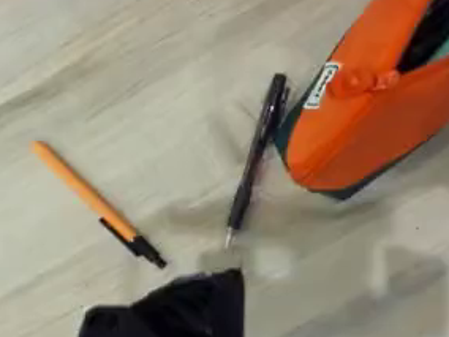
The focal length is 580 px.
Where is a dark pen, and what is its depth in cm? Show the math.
Position in the image: (256, 157)
Endpoints: (232, 242), (283, 75)
Size in the image = √((283 − 232)² + (242 − 75)²) = 175 px
Actual size ≈ 13.7 cm
Distance from the camera = focal length × actual size ÷ size in the image = 580 × 13.7 ÷ 175 = 45.4 cm
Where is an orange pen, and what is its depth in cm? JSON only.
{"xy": [95, 203], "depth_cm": 46.2}
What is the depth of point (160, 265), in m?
0.459
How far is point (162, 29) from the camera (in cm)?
46.6
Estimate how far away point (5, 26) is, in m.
0.470
